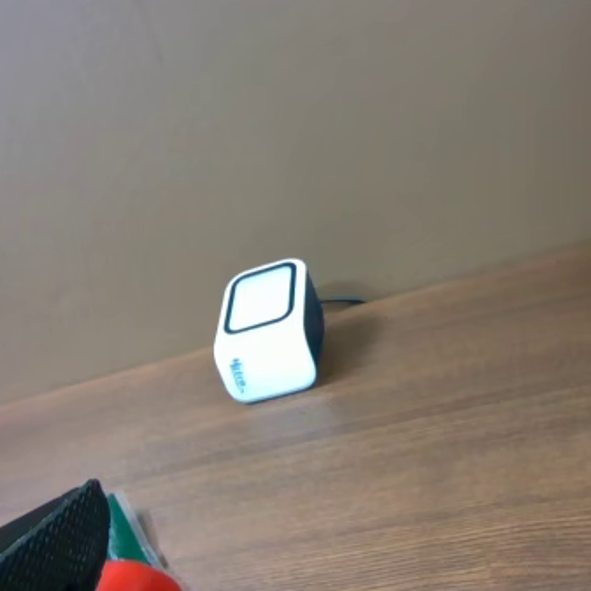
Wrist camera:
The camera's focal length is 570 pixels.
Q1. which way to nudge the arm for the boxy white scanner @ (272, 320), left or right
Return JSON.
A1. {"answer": "left"}

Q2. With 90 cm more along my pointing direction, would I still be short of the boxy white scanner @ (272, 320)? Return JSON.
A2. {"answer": false}

